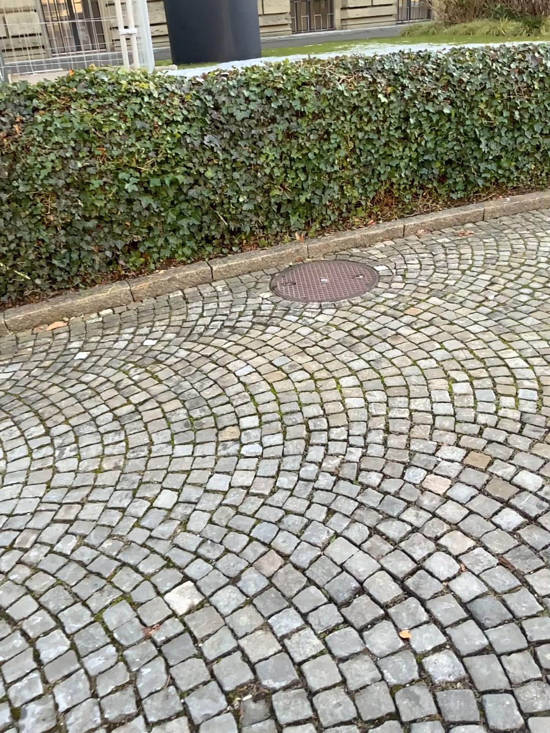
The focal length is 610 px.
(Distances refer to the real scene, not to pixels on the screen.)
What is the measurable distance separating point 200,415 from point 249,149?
2.29 m

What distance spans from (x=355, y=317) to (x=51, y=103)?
8.09 feet

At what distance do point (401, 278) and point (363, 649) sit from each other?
2769 millimetres

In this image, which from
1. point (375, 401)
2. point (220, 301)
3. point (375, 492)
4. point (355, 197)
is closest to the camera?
point (375, 492)

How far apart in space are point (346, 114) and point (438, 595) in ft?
12.1

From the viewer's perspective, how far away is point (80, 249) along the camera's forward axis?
4.22 m

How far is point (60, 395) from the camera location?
325 cm

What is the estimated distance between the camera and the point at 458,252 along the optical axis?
435 cm

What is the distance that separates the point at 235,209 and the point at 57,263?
51.7 inches

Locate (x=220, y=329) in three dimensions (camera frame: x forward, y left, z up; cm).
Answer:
(369, 32, 18)

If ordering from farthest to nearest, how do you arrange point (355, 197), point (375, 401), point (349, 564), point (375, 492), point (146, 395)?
1. point (355, 197)
2. point (146, 395)
3. point (375, 401)
4. point (375, 492)
5. point (349, 564)

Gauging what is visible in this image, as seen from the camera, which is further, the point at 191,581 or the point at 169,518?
the point at 169,518

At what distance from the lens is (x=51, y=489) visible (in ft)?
8.36

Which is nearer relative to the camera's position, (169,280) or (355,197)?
(169,280)

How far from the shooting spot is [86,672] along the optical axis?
177cm

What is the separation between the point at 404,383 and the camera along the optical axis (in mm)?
2947

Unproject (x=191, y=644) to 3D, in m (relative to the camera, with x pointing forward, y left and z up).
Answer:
(1.82, 0.24, -0.86)

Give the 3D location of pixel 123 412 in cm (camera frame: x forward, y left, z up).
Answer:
(302, 75, -27)

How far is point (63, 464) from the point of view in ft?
8.85

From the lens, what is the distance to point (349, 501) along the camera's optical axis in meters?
2.28

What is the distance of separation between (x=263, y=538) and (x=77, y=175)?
9.54 feet

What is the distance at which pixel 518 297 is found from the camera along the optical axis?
3.65 metres

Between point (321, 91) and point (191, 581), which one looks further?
point (321, 91)
